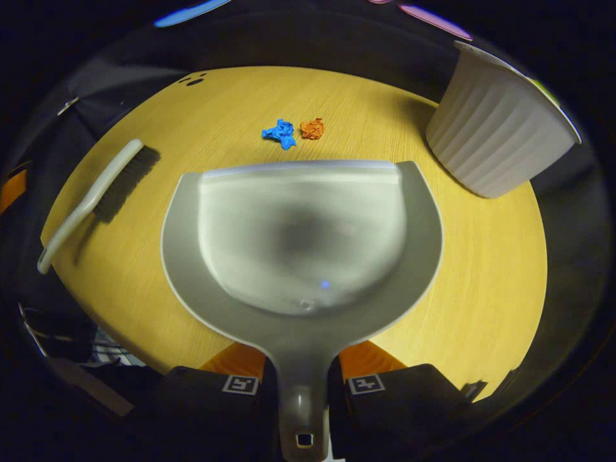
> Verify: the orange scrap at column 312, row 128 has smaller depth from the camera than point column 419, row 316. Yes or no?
No
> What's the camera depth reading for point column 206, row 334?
0.16 m
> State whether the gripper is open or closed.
Closed around a handle
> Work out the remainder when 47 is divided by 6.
The remainder is 5, because 6 times 7 is 42 and 47 minus 42 is 5.
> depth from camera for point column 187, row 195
0.15 m
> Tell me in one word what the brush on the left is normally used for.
Sweeping
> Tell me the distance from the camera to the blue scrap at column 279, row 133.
0.24 m
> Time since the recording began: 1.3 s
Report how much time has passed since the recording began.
1.3 s
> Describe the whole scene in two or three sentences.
A grey dustpan is held in front of the camera over a light wooden surface. Two crumpled scraps, one blue and one orange, lie beyond it, with a brush on the left and a pale ribbed bin on the right. The surroundings are dark.
